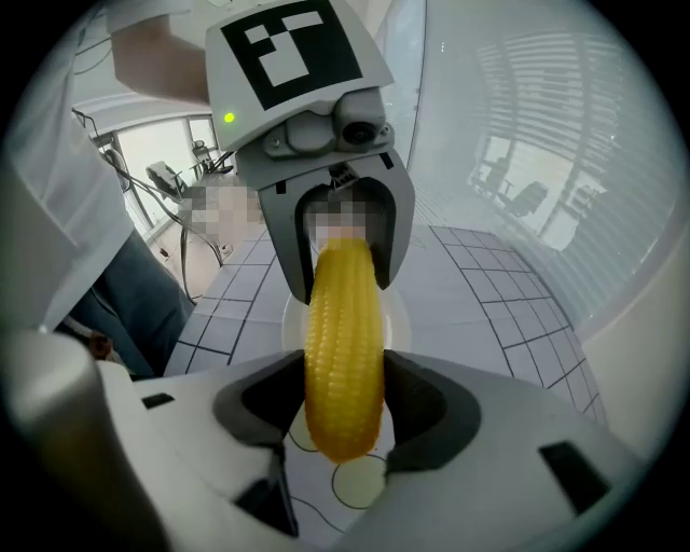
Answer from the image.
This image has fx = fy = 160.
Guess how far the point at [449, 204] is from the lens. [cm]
57.6 cm
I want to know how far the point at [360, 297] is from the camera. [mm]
113 mm
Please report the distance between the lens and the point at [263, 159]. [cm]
7.6 cm
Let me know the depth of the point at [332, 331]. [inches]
4.0 in
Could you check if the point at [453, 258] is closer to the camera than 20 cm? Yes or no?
no
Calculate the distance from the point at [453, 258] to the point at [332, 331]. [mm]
253 mm
